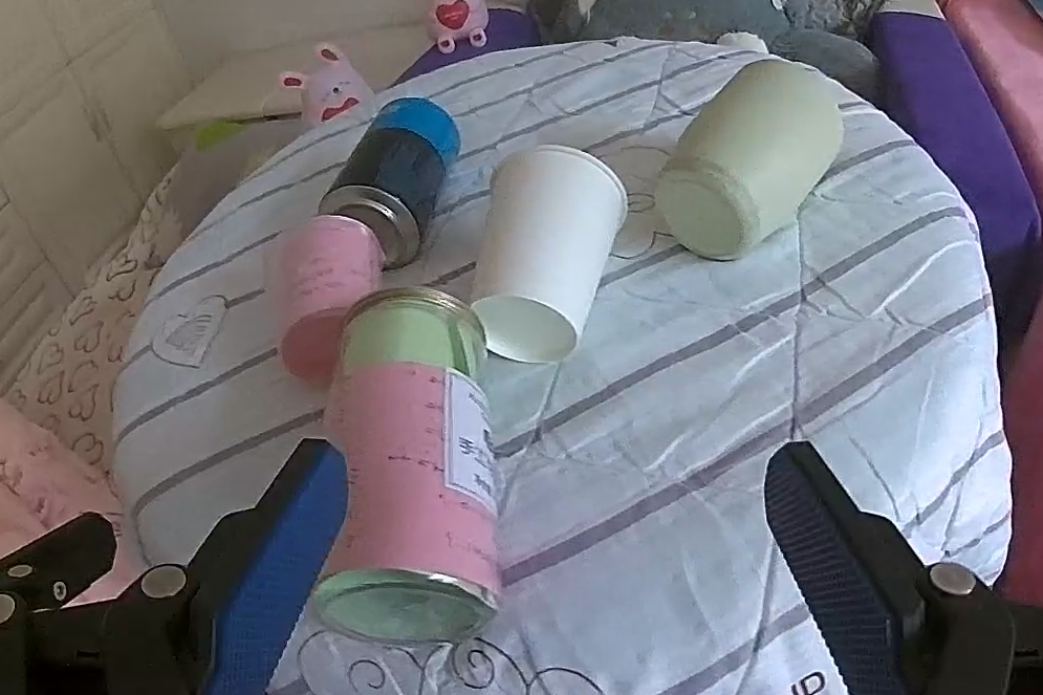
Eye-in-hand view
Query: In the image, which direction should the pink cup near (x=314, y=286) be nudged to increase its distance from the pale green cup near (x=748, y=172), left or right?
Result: left
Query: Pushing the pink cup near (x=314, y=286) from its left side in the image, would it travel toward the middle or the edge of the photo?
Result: the middle
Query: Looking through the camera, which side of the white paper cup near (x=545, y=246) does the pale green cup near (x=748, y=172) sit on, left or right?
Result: right
